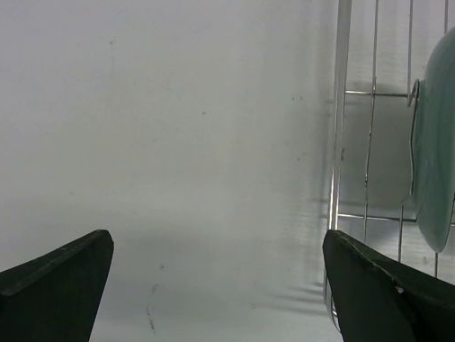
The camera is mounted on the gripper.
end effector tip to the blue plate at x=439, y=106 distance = 14.5 centimeters
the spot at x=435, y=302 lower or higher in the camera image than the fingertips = lower
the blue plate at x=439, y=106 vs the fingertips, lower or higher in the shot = higher
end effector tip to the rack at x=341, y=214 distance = 20.1 centimeters
